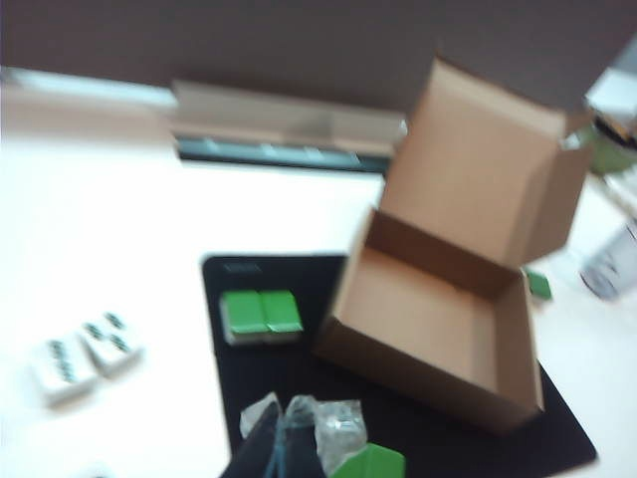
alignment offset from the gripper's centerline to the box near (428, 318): right by 121 mm and down by 245 mm
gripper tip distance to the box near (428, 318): 437 mm
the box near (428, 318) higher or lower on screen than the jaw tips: higher
